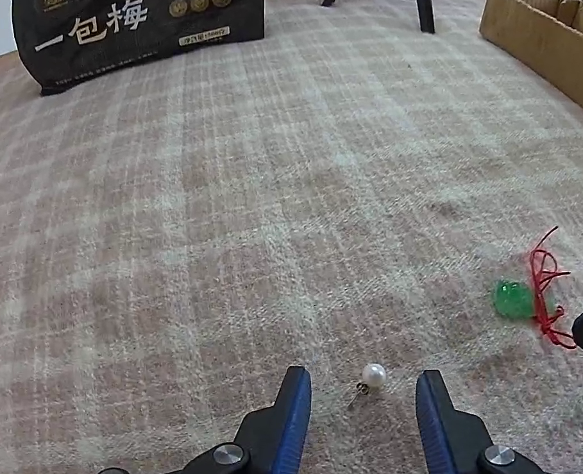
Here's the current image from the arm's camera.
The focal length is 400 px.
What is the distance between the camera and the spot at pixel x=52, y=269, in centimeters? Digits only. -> 17.8
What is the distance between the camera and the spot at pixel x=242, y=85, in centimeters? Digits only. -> 27.4
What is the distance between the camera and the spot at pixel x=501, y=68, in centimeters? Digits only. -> 29.0
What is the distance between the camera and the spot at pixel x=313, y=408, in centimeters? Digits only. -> 13.0
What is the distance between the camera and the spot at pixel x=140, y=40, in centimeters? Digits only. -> 31.2
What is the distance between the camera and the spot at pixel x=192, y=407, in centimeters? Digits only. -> 13.3
